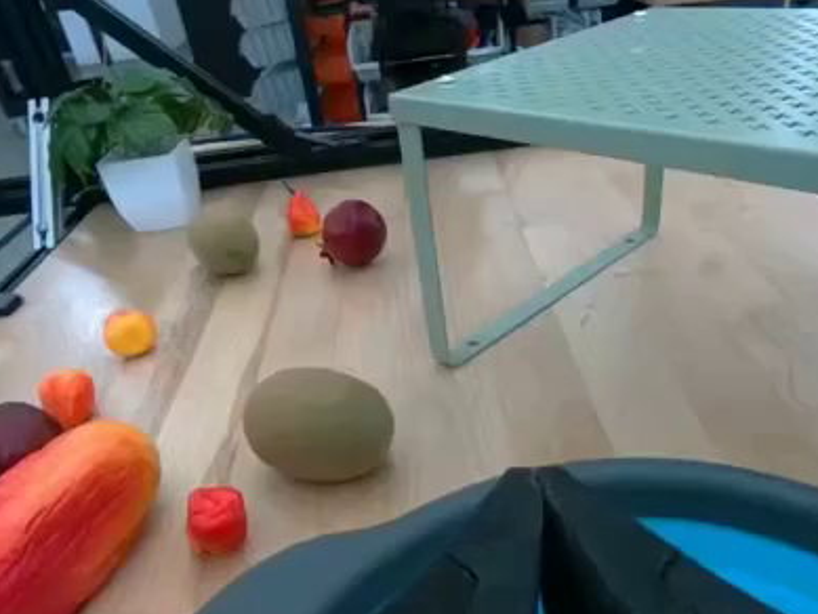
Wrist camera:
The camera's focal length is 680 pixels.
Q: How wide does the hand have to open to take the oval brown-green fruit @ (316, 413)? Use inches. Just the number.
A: 2.7
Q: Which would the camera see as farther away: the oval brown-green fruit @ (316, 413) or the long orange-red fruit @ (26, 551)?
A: oval brown-green fruit
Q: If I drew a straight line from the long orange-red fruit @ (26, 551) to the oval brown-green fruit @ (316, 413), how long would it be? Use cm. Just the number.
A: 12.2
